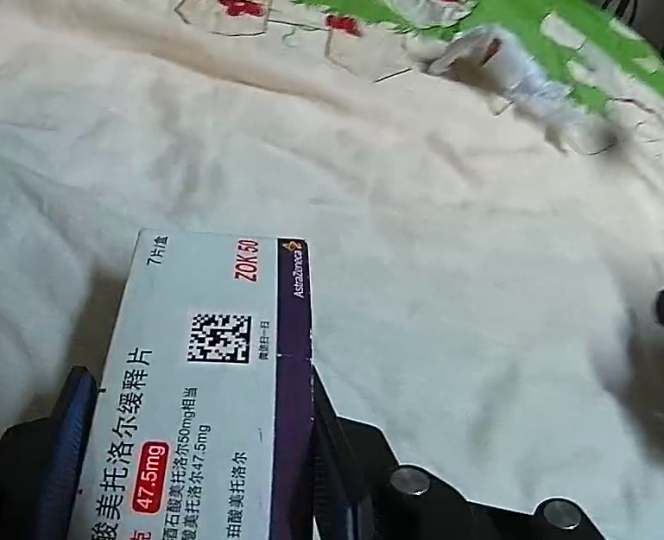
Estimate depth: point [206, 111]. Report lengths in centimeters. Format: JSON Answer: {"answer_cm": 22.3}
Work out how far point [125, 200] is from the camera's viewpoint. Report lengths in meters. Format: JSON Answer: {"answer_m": 0.176}
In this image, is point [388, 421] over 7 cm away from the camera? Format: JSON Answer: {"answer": true}
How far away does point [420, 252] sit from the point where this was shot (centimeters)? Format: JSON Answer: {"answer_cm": 21.1}
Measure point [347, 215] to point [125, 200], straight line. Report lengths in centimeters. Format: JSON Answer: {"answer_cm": 8.5}
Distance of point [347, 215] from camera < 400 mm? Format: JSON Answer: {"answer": true}
